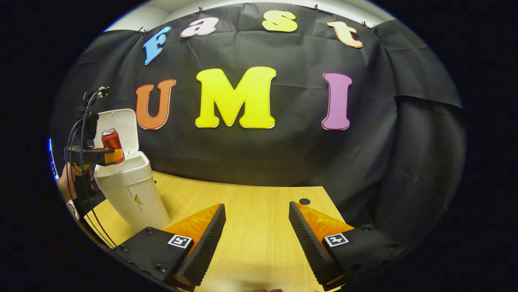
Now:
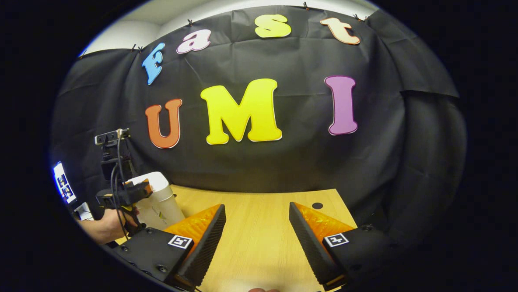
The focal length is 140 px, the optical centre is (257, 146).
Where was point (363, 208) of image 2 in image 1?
[349, 208]
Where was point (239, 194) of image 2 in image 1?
[222, 185]
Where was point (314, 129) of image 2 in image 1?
[307, 122]
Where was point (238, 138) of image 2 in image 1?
[229, 123]
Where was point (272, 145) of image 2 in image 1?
[263, 133]
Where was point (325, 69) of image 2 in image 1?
[324, 65]
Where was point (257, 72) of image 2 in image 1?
[257, 60]
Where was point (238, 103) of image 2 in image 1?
[234, 87]
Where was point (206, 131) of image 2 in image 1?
[196, 113]
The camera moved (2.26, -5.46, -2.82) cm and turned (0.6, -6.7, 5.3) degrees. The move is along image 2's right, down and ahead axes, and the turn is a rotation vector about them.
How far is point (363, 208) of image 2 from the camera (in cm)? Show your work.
Match in image 1: (349, 208)
Lens distortion: too large to triangulate
Depth by eye: about 66.3 cm
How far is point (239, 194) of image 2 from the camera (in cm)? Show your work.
Match in image 1: (222, 185)
Lens distortion: too large to triangulate
Depth by eye: about 76.5 cm
